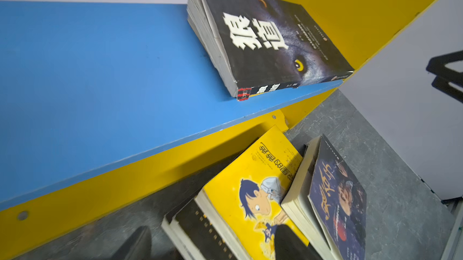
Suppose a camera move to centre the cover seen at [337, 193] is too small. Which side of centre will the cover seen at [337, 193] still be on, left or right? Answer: right
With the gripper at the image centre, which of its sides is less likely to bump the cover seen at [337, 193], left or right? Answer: left
